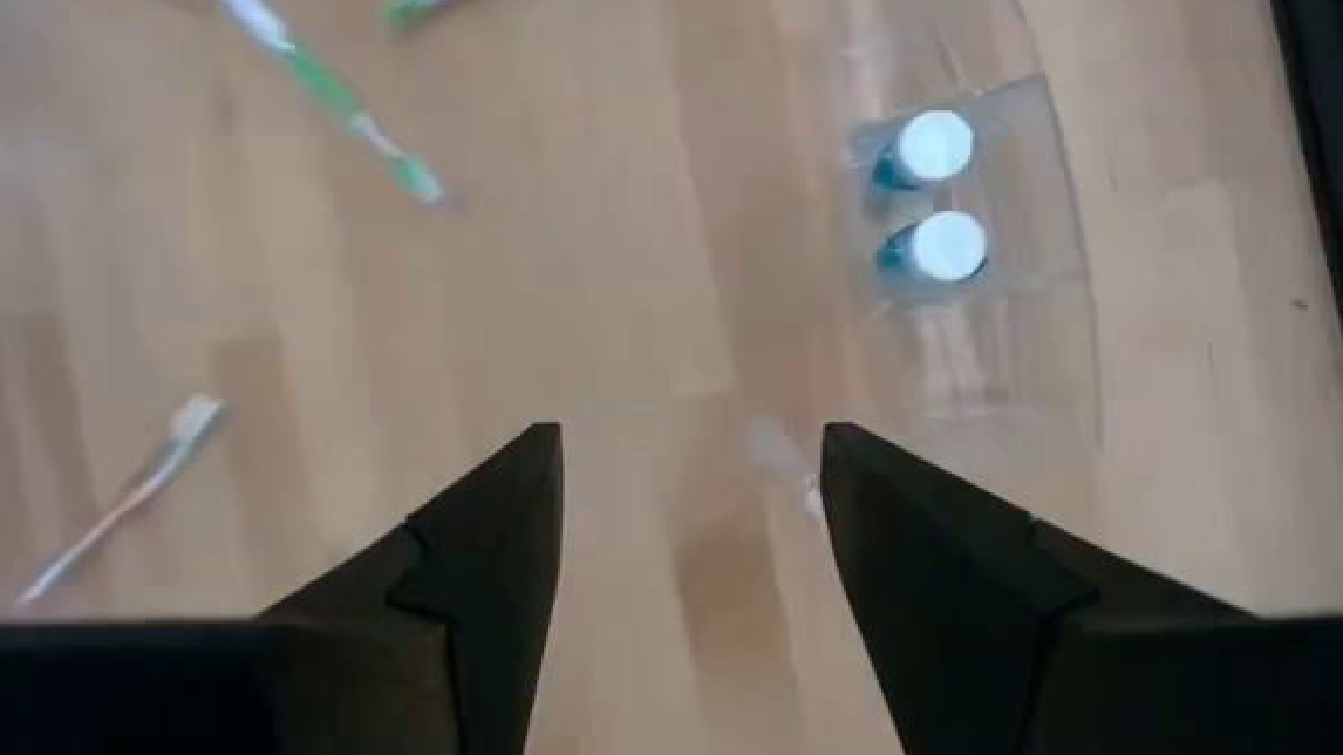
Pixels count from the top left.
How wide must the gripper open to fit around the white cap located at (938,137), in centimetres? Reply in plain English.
My estimate is 2.3 cm.

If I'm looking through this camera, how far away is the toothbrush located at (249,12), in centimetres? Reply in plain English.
That's 39.5 cm.

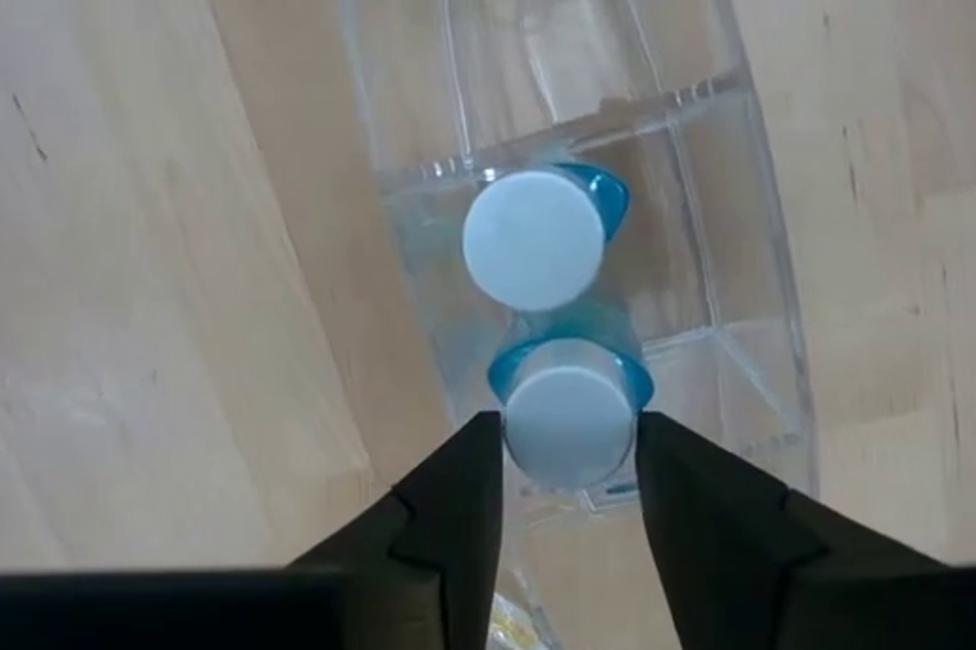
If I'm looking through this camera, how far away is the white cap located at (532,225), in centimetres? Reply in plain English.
That's 9.5 cm.

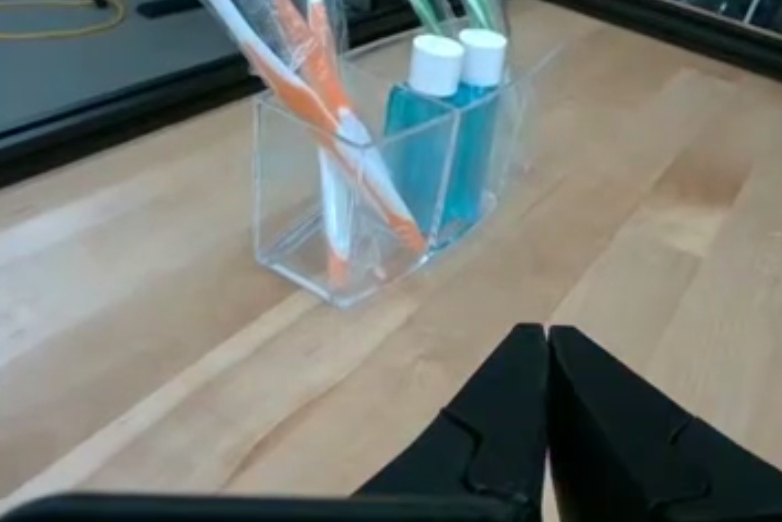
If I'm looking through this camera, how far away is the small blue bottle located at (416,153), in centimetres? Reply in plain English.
That's 30.7 cm.

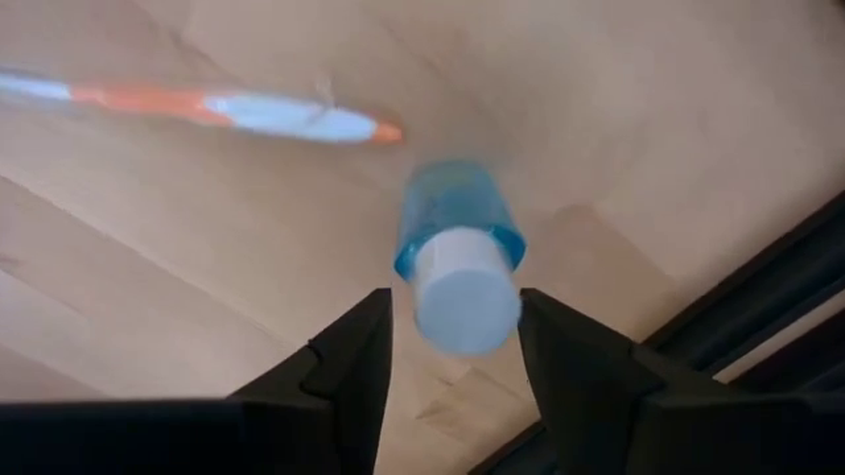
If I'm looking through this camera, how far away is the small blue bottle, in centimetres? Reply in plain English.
That's 10.1 cm.

